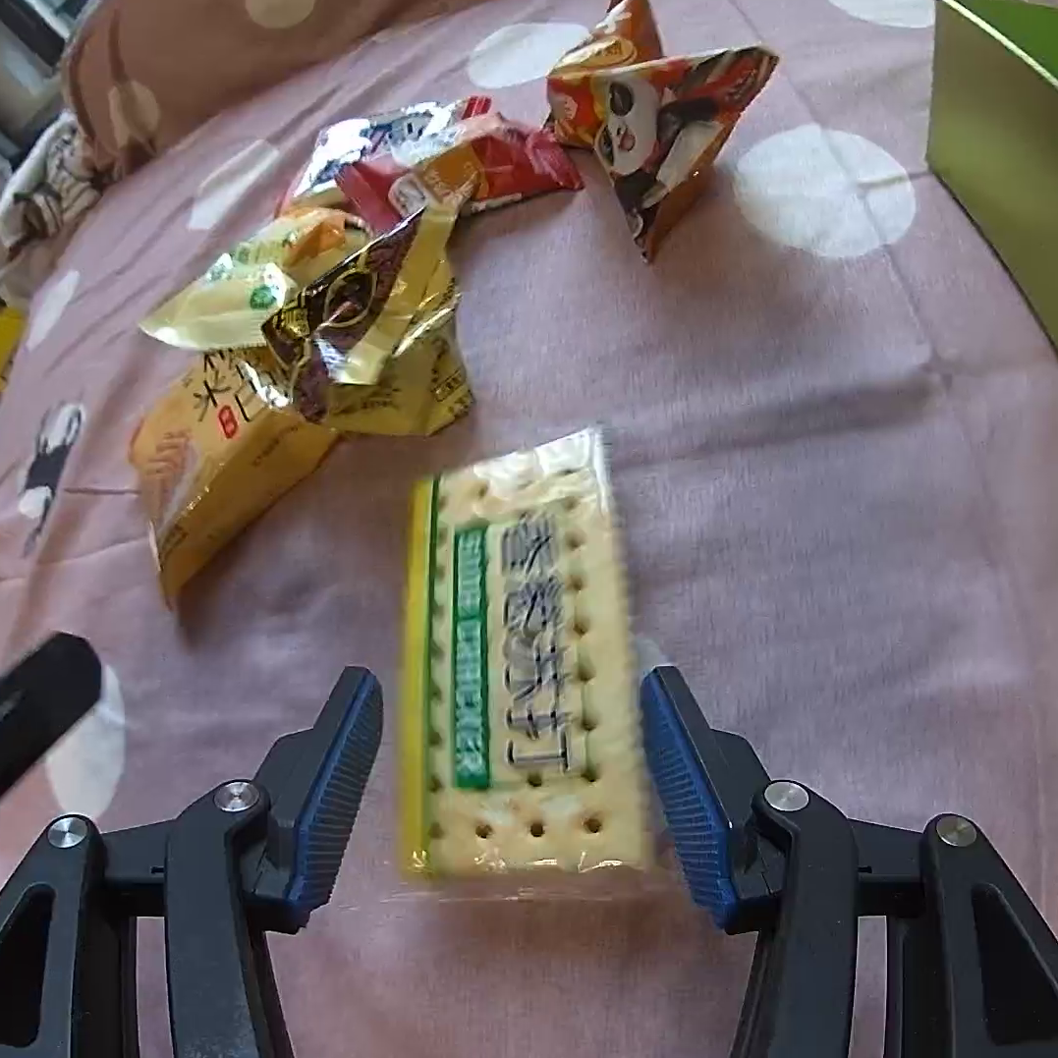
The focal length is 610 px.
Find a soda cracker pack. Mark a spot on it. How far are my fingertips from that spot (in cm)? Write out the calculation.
Where the fingertips would meet: at (518, 691), depth ≈ 12.9 cm
Soda cracker pack: at (519, 668), depth ≈ 12.6 cm
Forward = object depth - fingertip depth = 12.6 - 12.9 = -0.3 cm
Right of the fingertips ≈ 0.0 cm
Down from the fingertips ≈ -0.6 cm
Straight-line distance = √(forward² + right² + down²) = √((-0.3)² + 0.0² + (-0.6)²) = 0.7 cm
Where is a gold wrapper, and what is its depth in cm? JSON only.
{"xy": [342, 304], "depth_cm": 15.8}
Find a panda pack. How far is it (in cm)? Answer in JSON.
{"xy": [655, 107], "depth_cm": 14.2}
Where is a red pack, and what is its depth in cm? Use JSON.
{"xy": [478, 170], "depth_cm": 19.8}
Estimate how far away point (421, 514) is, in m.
0.150
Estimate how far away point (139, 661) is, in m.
0.202
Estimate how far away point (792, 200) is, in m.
0.167
